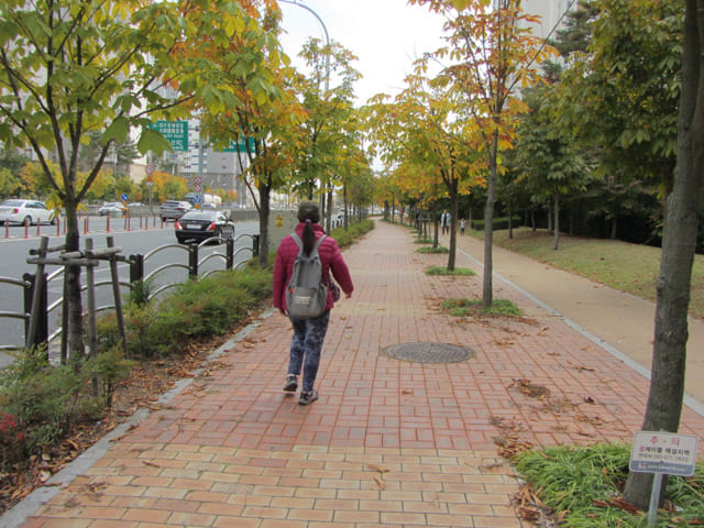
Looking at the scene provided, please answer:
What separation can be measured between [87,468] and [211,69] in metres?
3.03

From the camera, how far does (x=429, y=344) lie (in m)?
6.97

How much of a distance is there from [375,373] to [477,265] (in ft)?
42.1

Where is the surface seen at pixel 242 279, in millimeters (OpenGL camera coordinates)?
(-1768, -258, -8953)

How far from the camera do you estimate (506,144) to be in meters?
9.09

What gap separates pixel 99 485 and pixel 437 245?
21713mm

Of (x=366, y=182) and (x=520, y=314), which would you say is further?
(x=366, y=182)

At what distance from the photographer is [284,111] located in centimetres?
817

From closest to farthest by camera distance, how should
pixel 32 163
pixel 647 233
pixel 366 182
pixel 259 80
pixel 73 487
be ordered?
pixel 73 487 < pixel 259 80 < pixel 647 233 < pixel 366 182 < pixel 32 163

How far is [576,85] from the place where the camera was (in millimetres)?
10570

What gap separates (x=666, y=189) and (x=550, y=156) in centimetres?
977

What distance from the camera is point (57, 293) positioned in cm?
986

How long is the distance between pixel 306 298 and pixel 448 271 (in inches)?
434

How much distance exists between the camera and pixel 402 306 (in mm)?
9922

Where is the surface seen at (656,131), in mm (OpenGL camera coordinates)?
(5388, 2348, -9820)

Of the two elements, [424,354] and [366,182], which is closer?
[424,354]

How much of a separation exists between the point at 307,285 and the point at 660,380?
2595 mm

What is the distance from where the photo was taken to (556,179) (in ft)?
69.0

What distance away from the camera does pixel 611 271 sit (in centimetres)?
1480

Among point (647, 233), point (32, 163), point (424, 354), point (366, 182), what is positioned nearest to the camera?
point (424, 354)

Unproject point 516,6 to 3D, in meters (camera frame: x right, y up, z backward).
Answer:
(2.52, 3.96, -8.51)

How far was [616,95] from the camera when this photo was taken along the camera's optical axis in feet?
34.5

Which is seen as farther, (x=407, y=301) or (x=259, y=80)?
(x=407, y=301)
